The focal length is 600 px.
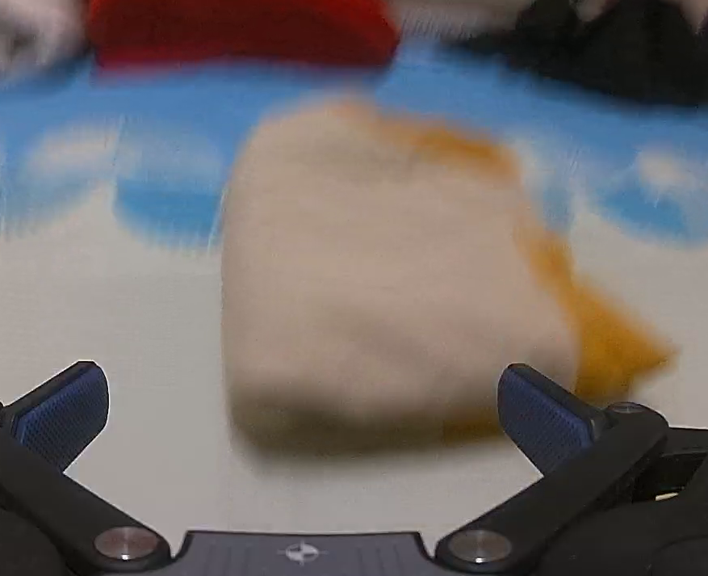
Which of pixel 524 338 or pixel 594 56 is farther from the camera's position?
pixel 594 56

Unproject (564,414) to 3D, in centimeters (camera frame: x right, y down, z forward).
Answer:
(3.9, 2.4, 10.5)

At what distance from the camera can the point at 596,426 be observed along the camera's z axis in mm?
95

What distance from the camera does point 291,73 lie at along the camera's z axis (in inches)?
41.06

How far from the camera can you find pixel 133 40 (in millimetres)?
942

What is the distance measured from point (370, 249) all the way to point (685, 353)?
323 millimetres

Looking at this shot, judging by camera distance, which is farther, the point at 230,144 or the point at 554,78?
the point at 554,78

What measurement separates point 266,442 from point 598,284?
38.0cm

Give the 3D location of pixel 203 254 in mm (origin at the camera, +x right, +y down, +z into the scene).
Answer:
(-146, -32, 570)

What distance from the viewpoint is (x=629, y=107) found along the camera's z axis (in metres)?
1.076

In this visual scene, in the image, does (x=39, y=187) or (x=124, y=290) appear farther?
(x=39, y=187)

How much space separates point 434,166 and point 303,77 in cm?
55.3

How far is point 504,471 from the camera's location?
391mm

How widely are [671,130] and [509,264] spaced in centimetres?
77.4

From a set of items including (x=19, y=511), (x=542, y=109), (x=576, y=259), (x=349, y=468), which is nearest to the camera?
(x=19, y=511)

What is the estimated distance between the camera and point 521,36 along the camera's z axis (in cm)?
122.5

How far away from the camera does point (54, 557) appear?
5.5 cm

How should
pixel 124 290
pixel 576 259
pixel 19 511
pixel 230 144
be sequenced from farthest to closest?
pixel 230 144 > pixel 576 259 > pixel 124 290 > pixel 19 511

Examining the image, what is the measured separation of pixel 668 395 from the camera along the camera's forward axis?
45.9 cm

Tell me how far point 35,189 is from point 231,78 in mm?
472

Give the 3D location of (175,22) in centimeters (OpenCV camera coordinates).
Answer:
(-30.7, -45.7, 93.2)

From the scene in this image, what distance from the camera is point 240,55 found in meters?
1.006

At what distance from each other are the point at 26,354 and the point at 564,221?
1.930 feet
